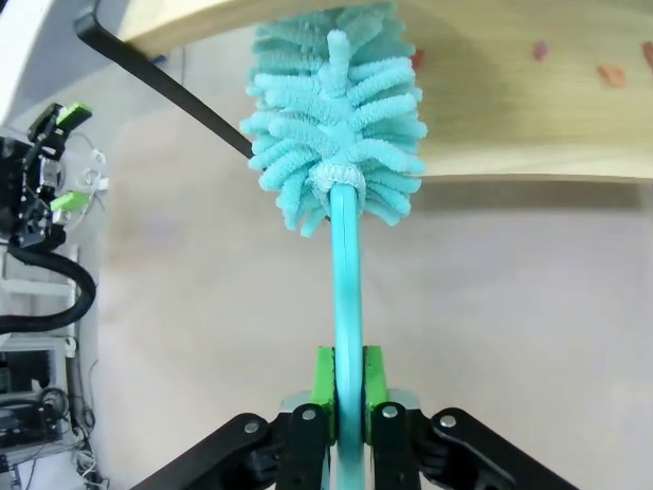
depth from camera for the surface at 284,165
A: 5 inches
B: 3 inches
A
Depth estimate for the surface at 24,347, please.
A: 54 inches
B: 37 inches
A
camera to the surface at 59,287 distance pls
A: 107 inches
B: 174 inches
C: 283 inches
D: 66 inches
D
Which lies at the greater depth: the surface at 290,35 or the surface at 270,197?
A: the surface at 270,197
B: the surface at 290,35
A
Please report the distance between the lens and the surface at 93,71.
A: 79 inches
B: 110 inches
A
So how far is the surface at 284,165 from the surface at 93,71?
A: 104 inches
B: 51 inches
A
